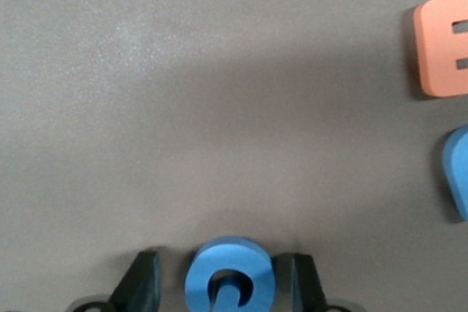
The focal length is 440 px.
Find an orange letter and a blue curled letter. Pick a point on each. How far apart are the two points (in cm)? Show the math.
Orange letter: pixel (441, 47), depth ≈ 13.9 cm
Blue curled letter: pixel (239, 310), depth ≈ 15.2 cm
Difference in the image plane ≈ 11.1 cm
Depth difference = 15.2 − 13.9 = 1.3 cm
Straight-line distance = √(difference in the image plane² + depth difference²) = √(11.1² + 1.3²) = 11.2 cm
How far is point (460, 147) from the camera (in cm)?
14.3
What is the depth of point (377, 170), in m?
0.15
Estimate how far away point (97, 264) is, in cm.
15.9
